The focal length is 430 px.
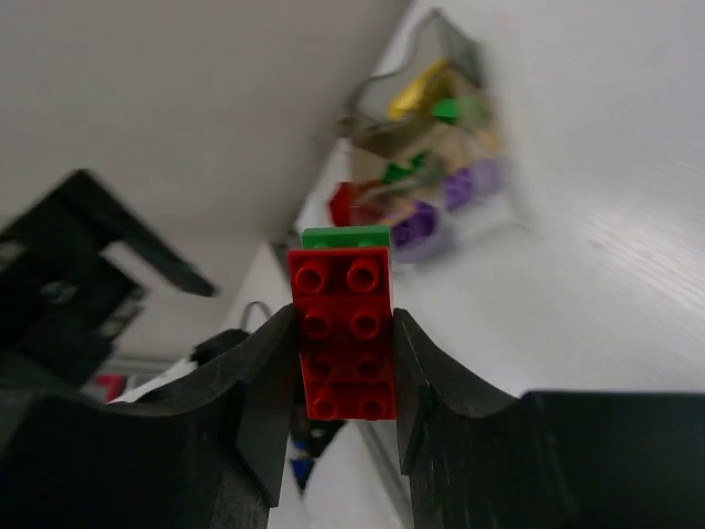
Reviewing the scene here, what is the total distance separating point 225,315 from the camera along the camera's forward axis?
0.844m

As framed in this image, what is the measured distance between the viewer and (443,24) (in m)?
0.441

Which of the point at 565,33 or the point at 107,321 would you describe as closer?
the point at 107,321

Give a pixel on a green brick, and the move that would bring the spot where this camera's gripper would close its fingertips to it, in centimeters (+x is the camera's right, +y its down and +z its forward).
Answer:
(346, 237), offset (0.1, -2.7, -0.7)

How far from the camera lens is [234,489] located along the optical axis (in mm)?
75

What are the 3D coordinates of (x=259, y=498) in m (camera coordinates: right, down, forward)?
(-0.022, 0.050, 0.091)

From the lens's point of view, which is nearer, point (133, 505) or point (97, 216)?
point (133, 505)

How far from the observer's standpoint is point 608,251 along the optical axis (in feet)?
1.052

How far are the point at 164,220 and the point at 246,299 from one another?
0.198 m

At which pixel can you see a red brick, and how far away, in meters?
(344,331), 0.137 meters

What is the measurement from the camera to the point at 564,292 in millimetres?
340

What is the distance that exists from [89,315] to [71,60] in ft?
1.327

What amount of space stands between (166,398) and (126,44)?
0.616m

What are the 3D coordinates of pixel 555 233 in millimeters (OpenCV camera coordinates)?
(160, -23, 357)

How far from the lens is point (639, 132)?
322 millimetres

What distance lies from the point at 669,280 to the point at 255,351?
0.970 feet

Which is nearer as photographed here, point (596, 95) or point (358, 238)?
point (358, 238)

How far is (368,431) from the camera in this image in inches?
19.08

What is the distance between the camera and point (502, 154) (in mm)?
418
